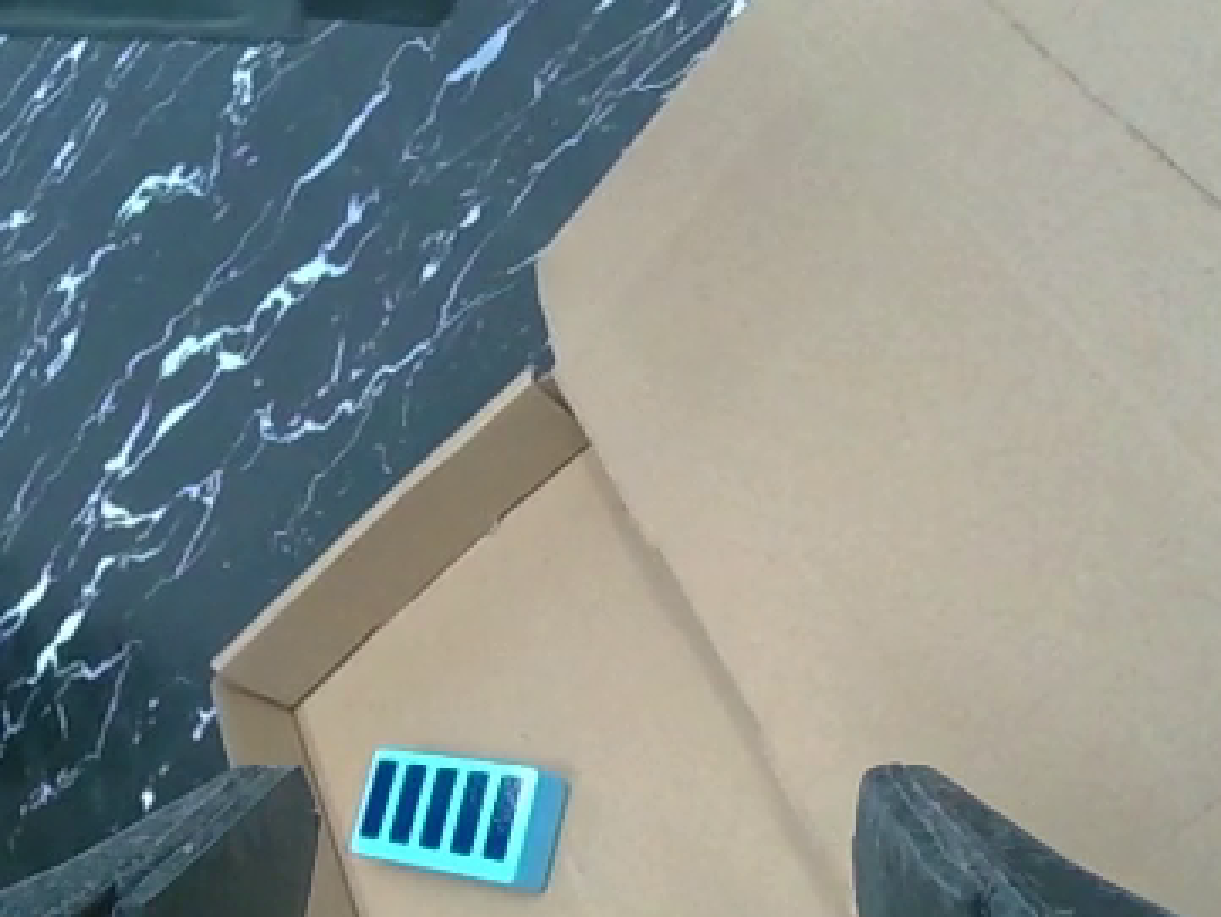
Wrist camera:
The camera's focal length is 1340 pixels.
Question: Quick one: is the small blue striped block under 7 centimetres wide? (Y/N)
Answer: Y

Question: Compute the depth of the small blue striped block in camera coordinates. Report lengths in centimeters. Number only.
Answer: 34.6

Question: Report the depth value at the box at (1084, 411). Report lengths in centimeters. Number only.
Answer: 24.0

